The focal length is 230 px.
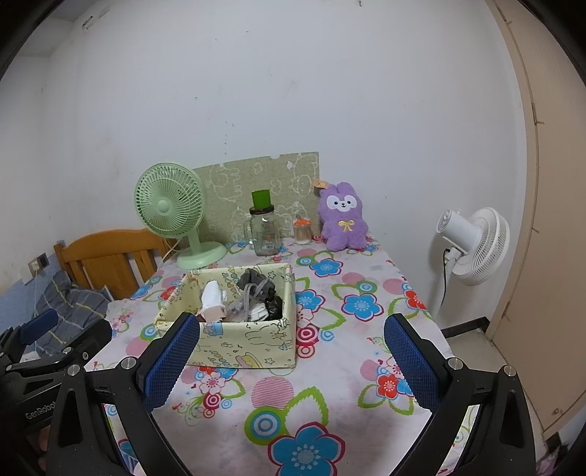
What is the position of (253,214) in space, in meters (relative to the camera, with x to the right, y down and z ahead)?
(-0.106, -0.100, 0.616)

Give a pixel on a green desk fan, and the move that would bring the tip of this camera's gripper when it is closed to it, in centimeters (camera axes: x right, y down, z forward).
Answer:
(170, 212), offset (-31.5, -13.6, 38.9)

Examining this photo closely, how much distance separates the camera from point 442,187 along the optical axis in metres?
0.691

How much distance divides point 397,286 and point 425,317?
11.2 cm

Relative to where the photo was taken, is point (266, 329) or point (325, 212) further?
point (325, 212)

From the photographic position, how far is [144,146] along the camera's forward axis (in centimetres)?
64.1

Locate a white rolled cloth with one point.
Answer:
(212, 297)

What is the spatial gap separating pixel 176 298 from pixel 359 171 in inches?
25.38

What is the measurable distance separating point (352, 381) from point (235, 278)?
0.262 metres

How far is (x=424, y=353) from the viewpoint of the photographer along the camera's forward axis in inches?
2.81

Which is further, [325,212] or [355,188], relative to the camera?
[355,188]

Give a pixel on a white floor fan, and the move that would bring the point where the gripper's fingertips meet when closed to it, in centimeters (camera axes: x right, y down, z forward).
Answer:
[472, 249], offset (60.4, -4.1, 44.5)

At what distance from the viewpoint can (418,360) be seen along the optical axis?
0.071 metres

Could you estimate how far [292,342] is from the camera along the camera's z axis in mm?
277

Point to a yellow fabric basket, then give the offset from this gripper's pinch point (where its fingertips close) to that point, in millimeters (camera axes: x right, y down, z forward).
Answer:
(249, 347), offset (-57, 91, 145)

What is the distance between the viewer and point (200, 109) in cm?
60.1

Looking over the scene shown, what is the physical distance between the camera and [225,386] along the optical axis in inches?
10.63

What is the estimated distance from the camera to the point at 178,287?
34.6 centimetres

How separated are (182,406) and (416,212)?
0.873 meters

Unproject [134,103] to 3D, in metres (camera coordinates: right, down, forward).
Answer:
(-0.596, -0.559, 0.562)

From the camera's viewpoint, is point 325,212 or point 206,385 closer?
point 206,385

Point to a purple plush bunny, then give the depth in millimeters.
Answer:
[342, 217], 627 millimeters
